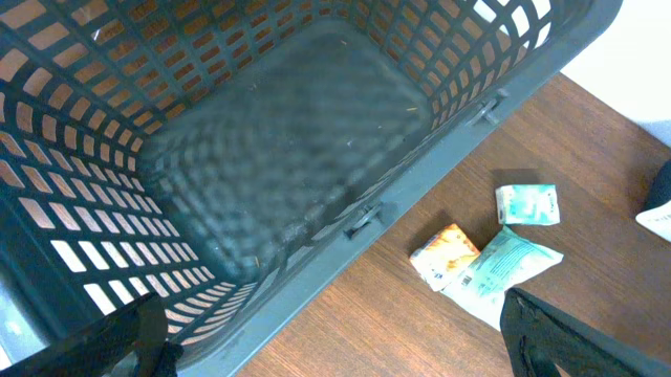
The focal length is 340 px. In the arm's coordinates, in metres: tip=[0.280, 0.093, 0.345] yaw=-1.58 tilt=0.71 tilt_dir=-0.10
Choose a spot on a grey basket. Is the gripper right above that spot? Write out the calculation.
Grey basket: pixel (312, 104)
Going straight down, the gripper lands at: (323, 294)
Error right in the picture ≈ -0.009 m
Error up in the picture ≈ 0.224 m
Picture right, in the arm's axes = (cos(yaw), sin(yaw)) = (cos(-1.58), sin(-1.58)) = (-0.009, -1.000)
Picture up, in the arm's axes = (-sin(yaw), cos(yaw)) = (1.000, -0.009)
Move = error right * picture right + error up * picture up = -0.009 * (-0.009, -1.000) + 0.224 * (1.000, -0.009) = (0.224, 0.007) m
Target = tip + move = (0.280, 0.093) + (0.224, 0.007) = (0.504, 0.100) m
Distance to move = sqrt(0.224^2 + 0.007^2) = 0.224 m
Lined up (within 0.02 m)? 0.224 >= 0.02, so no
